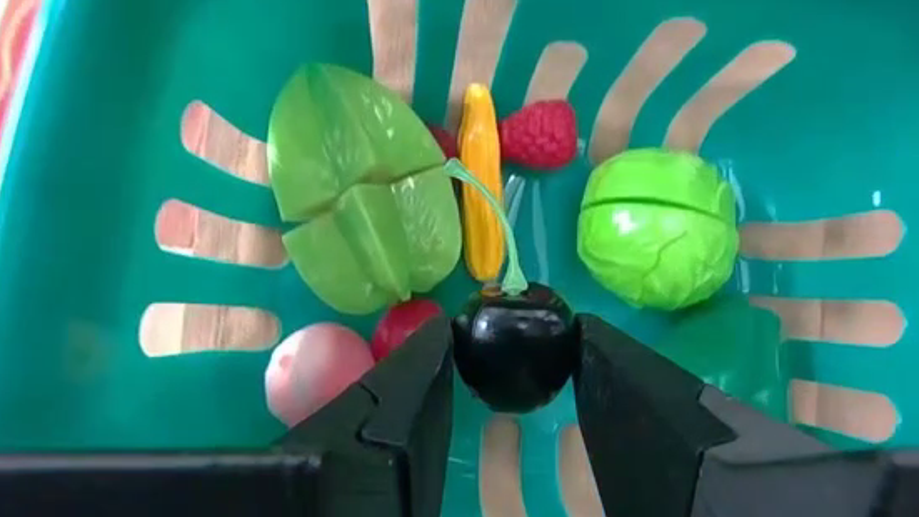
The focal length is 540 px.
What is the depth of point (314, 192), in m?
0.148
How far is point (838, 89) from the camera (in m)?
0.149
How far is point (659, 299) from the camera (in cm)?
16.3
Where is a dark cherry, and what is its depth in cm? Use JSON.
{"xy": [516, 349], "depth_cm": 9.8}
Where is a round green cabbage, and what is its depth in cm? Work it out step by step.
Location: (657, 229)
Endpoints: (658, 147), (658, 309)
Apparent size = 309 - 147 = 162 px
True size ≈ 4.9 cm
Depth = focal length · true size / apparent size = 540 · 4.9 / 162 = 16.3 cm
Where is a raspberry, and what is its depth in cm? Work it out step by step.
Location: (537, 132)
Endpoints: (500, 139), (577, 133)
Apparent size = √((577 - 500)² + (139 - 133)²) = 77 px
True size ≈ 2.5 cm
Depth = focal length · true size / apparent size = 540 · 2.5 / 77 = 17.5 cm
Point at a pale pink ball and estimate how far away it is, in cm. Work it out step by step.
Location: (319, 371)
Endpoints: (267, 402), (354, 332)
Apparent size = √((354 - 267)² + (402 - 332)²) = 112 px
True size ≈ 3.1 cm
Depth = focal length · true size / apparent size = 540 · 3.1 / 112 = 14.9 cm
